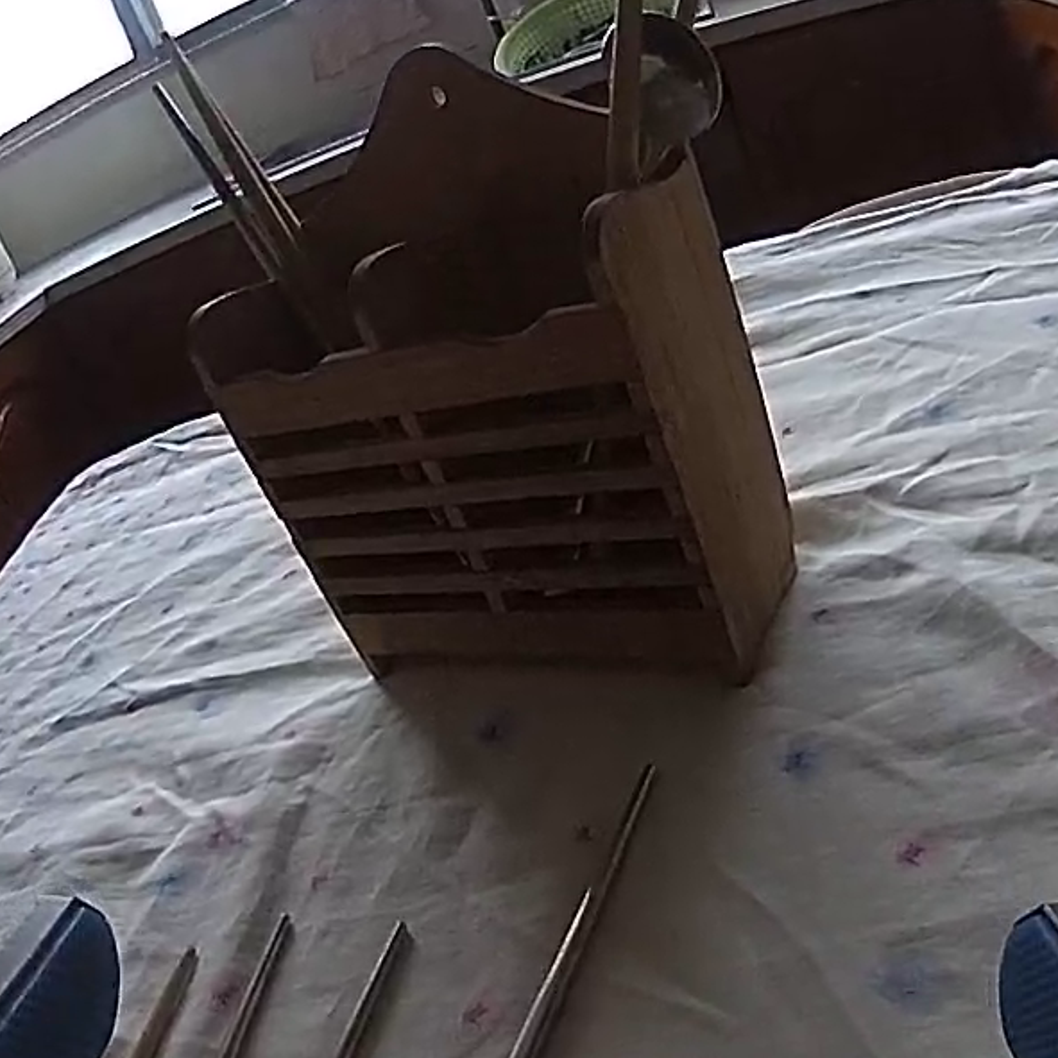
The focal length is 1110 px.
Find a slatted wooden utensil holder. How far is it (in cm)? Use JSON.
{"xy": [532, 466], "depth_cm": 29.4}
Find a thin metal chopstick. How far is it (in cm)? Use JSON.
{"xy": [582, 926], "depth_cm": 25.1}
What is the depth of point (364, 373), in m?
0.294
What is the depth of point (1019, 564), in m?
0.299
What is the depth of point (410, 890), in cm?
28.3
